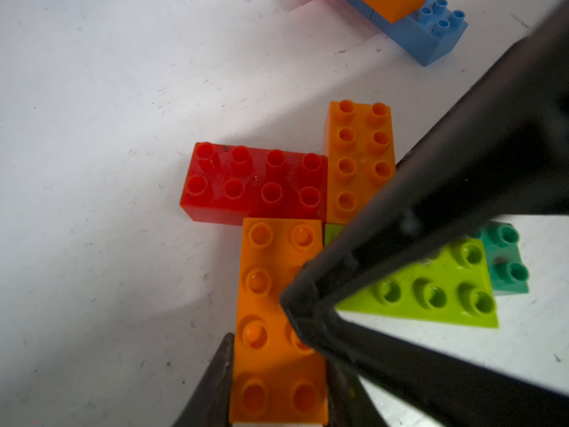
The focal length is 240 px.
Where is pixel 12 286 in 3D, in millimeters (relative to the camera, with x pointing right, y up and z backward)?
(-148, -37, -126)

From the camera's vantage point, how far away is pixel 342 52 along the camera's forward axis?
0.191 m

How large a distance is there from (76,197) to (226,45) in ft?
0.498

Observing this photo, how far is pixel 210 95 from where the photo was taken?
6.84 inches

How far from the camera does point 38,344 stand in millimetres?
117

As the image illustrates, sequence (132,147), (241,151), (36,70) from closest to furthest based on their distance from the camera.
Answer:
(241,151), (132,147), (36,70)

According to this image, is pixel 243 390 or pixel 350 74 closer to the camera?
pixel 243 390

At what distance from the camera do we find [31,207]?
0.142 metres

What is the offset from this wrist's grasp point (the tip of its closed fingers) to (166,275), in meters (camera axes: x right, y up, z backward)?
(-0.062, 0.017, -0.034)

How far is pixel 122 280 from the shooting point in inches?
5.06

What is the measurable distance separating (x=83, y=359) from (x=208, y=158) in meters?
0.111

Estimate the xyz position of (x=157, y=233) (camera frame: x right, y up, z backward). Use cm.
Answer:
(-7.4, -1.1, -13.8)

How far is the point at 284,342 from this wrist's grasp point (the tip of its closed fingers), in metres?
0.017

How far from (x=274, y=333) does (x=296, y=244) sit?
0.097 feet

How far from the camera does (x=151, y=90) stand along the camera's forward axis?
0.574 ft

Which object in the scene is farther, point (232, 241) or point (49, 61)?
point (49, 61)

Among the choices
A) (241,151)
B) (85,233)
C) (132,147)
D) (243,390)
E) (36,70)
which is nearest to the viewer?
(243,390)

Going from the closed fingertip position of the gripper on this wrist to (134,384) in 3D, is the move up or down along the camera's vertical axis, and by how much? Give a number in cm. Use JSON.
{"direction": "down", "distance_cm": 2.7}

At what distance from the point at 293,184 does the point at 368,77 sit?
127 millimetres

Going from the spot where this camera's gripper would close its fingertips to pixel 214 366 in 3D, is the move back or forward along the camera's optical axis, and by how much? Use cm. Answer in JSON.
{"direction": "back", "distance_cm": 2.0}

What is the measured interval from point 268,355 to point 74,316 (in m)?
0.112

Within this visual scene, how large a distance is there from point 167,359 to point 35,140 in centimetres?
16.7

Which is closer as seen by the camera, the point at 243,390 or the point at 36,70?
the point at 243,390

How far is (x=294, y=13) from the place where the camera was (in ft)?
0.679

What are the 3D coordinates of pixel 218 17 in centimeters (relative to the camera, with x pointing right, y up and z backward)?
(-5.8, 16.1, -20.5)

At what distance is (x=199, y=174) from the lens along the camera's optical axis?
10.9 cm

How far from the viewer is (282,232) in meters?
0.093
